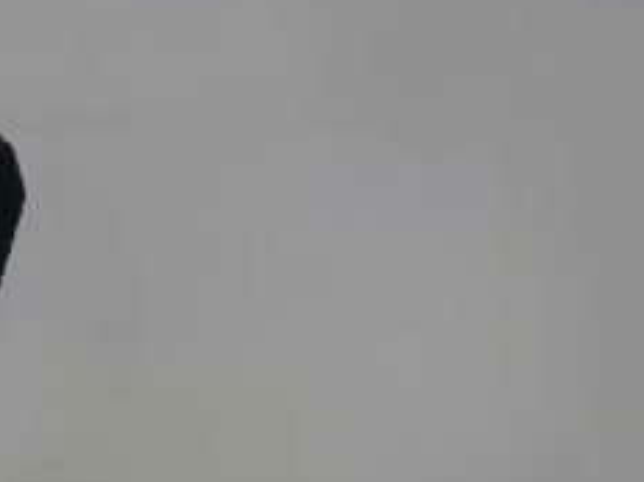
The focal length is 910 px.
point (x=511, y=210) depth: 13 in.
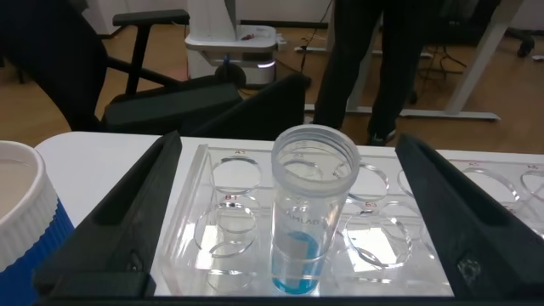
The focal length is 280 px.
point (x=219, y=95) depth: 18 in.
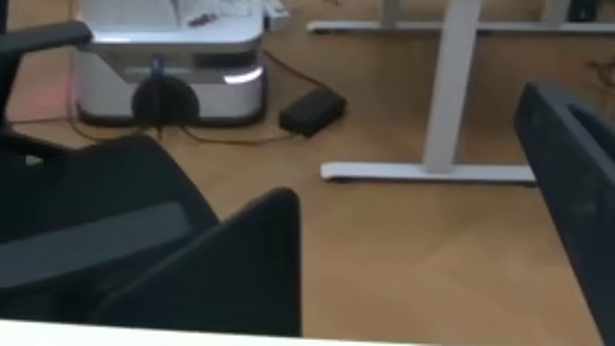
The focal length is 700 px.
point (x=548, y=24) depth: 107 in.
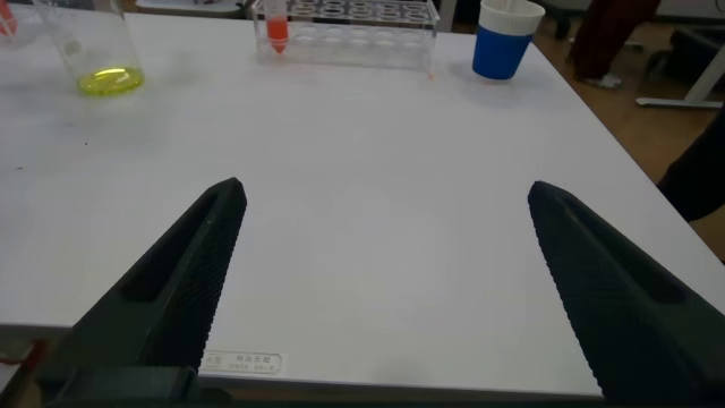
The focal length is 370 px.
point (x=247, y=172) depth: 13 in.
